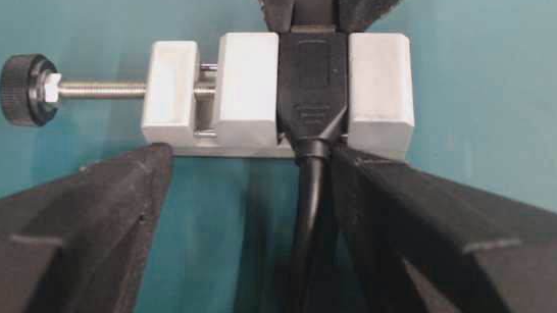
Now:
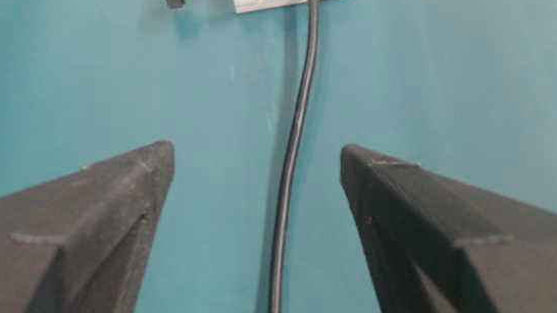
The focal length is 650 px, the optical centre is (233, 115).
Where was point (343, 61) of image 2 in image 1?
out of view
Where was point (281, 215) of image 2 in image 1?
out of view
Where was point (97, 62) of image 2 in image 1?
out of view
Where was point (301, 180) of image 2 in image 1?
out of view
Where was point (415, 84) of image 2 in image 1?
out of view
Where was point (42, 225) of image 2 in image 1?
on the gripper
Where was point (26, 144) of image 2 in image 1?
out of view
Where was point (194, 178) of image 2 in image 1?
out of view
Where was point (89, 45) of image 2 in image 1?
out of view
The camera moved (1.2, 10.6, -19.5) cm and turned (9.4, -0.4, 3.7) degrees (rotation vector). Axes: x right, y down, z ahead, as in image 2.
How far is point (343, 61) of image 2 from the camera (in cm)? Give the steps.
Same point in image 1: out of view, so can't triangulate
Depth ≈ 32.0 cm
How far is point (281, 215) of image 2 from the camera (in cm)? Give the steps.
Same point in image 1: out of view, so can't triangulate
Depth ≈ 27.6 cm
